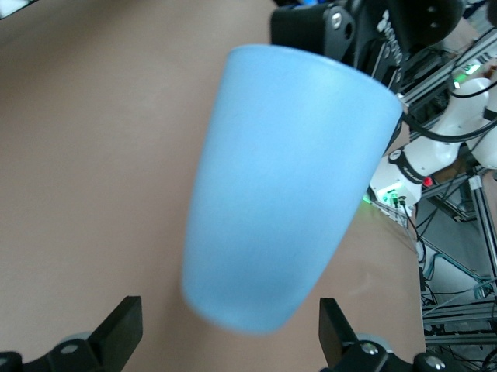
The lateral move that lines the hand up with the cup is 28 mm right.
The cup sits 149 mm from the camera.
